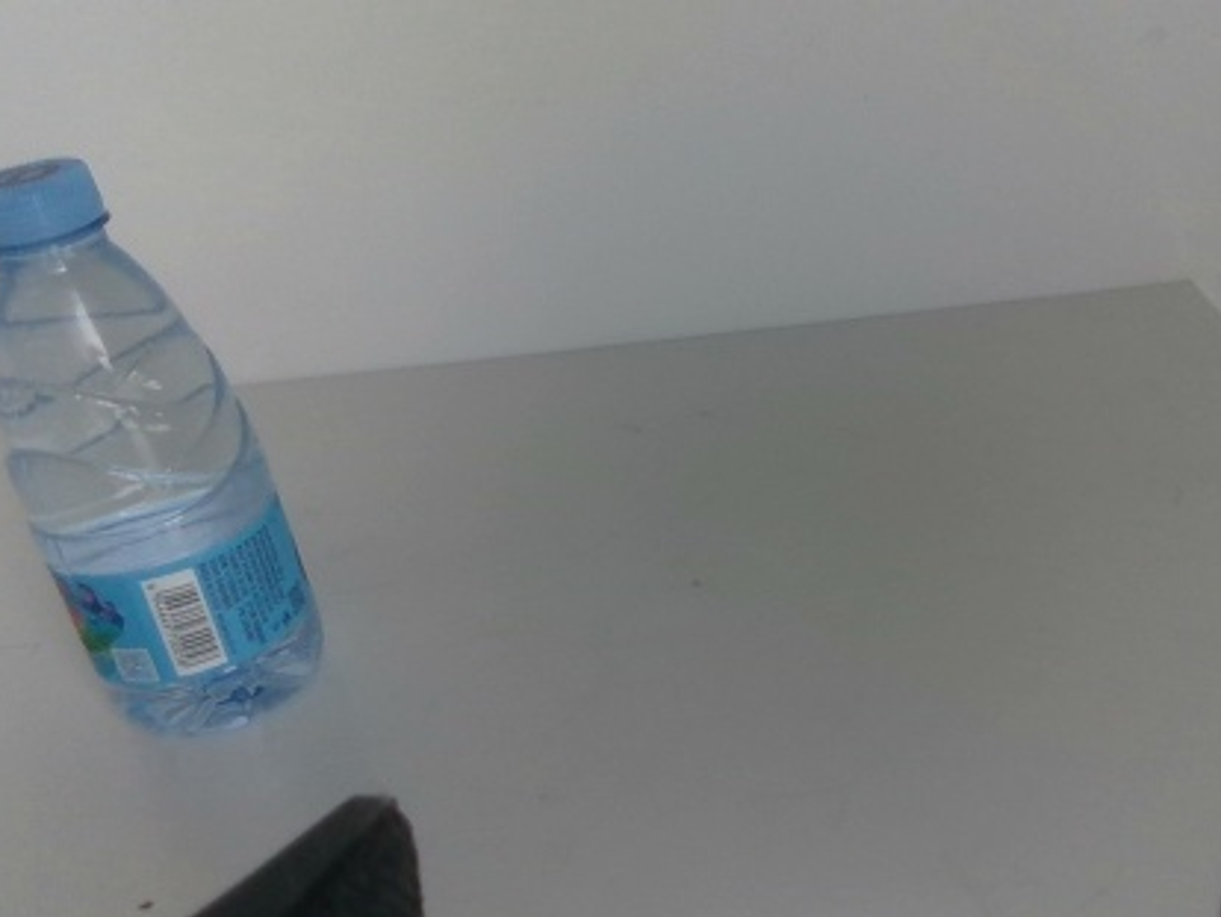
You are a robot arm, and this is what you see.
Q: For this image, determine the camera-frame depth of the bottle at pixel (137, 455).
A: 357 mm.
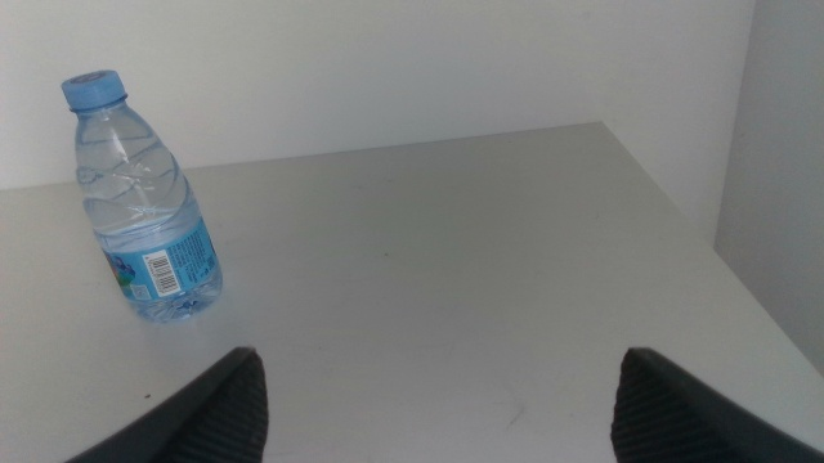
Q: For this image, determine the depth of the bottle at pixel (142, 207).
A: 359 mm.
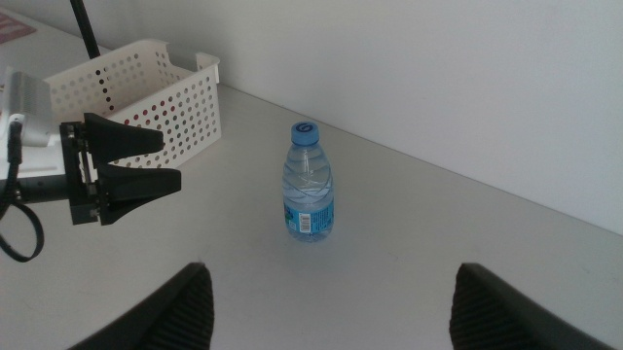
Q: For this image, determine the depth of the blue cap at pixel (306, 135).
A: 483 mm.
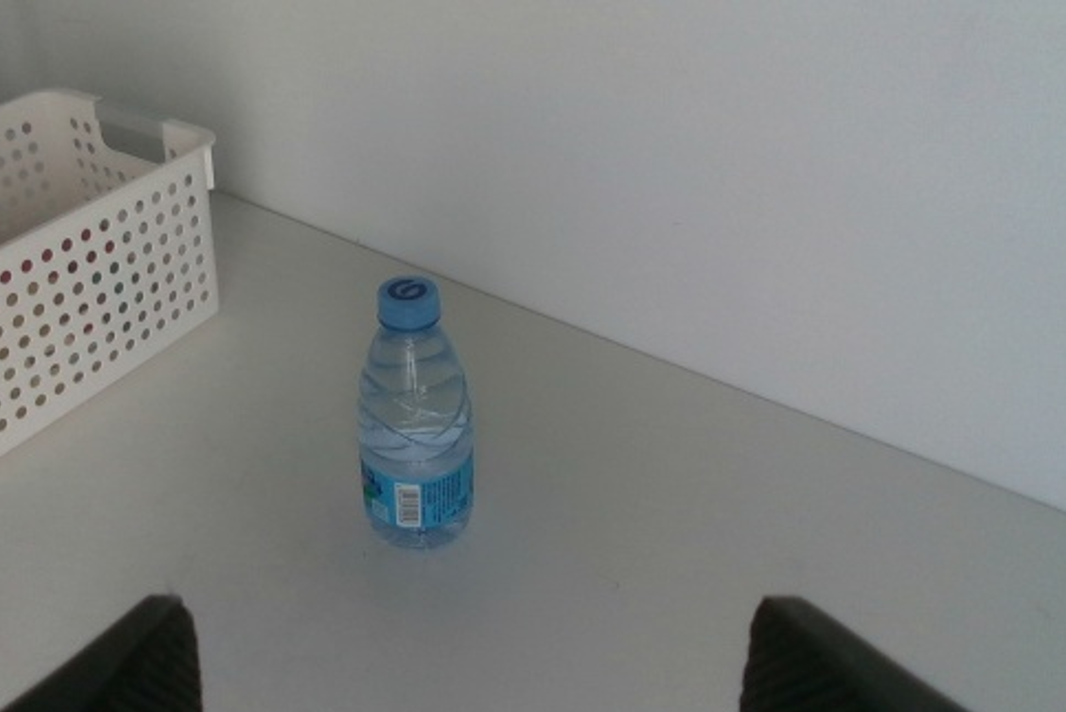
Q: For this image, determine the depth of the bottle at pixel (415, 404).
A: 502 mm.
